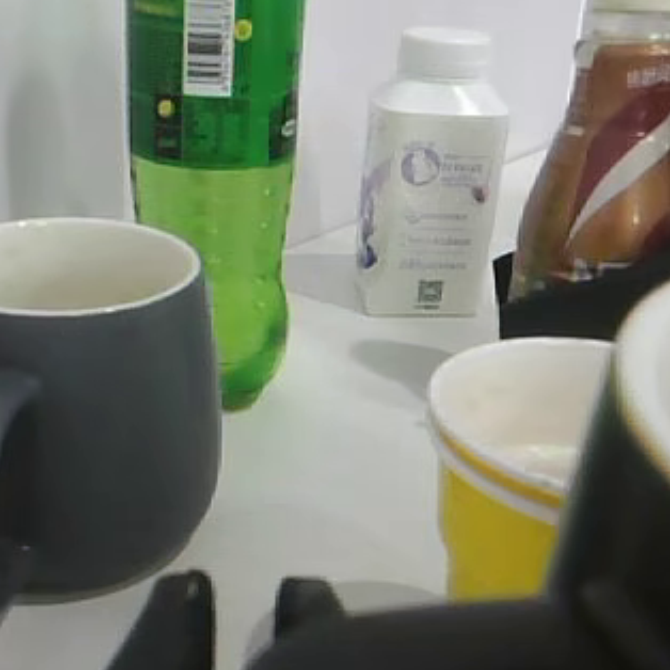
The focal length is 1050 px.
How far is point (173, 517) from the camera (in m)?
0.293
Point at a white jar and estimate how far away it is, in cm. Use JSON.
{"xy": [438, 118], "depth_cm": 44.1}
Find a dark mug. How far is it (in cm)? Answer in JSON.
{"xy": [62, 389], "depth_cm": 26.2}
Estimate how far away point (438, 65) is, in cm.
44.1
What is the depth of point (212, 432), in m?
0.304
